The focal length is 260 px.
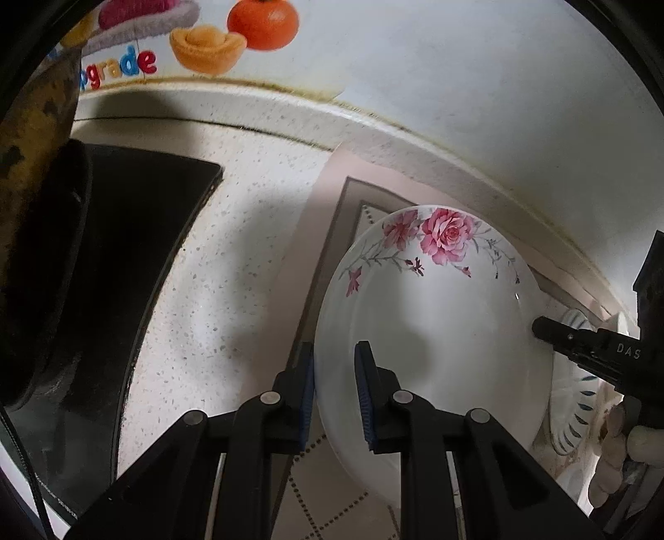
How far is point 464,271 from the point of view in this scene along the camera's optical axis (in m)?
0.181

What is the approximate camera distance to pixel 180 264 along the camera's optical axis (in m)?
0.179

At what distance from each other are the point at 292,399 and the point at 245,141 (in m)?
0.246

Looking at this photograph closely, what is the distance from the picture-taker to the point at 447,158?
9.05 inches

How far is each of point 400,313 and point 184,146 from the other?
10.36 inches

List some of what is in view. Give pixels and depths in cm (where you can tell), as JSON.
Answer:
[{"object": "fruit sticker", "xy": [207, 37]}, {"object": "black cooktop", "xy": [124, 258], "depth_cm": 16.5}, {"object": "patterned mat", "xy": [332, 232], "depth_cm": 21.2}]

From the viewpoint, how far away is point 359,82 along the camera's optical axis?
0.186m

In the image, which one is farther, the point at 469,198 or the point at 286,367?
the point at 469,198

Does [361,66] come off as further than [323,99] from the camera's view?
No

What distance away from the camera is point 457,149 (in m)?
0.224

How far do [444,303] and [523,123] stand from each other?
19.8 centimetres

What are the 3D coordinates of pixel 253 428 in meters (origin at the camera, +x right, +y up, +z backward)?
(-0.023, -0.041, -0.061)

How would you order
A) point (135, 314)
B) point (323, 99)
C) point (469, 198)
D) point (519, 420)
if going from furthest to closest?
point (469, 198) > point (323, 99) > point (135, 314) > point (519, 420)

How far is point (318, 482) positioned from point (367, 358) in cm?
12.8

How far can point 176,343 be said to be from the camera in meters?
0.163

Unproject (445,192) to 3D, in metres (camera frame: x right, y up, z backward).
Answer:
(0.124, 0.099, -0.253)

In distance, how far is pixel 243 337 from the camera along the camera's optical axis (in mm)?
176

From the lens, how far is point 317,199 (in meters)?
0.219
